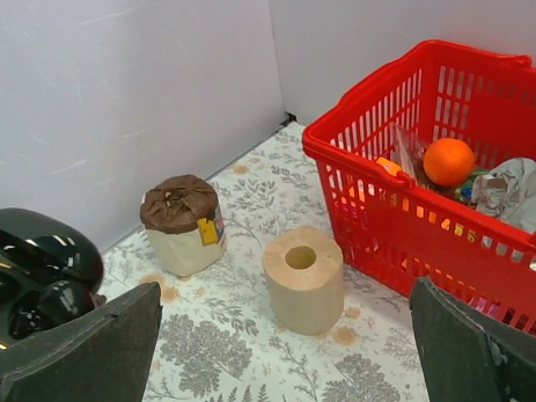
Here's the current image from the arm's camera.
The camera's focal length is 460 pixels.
### Left/right offset of the red basket @ (398, 232) with respect to the end effector?
A. left 13.4 cm
B. right 13.4 cm
B. right 13.4 cm

### How much more forward travel do the fingers need to be level with the red basket @ (398, 232)?
A. 54.2 cm
B. 28.0 cm
B. 28.0 cm

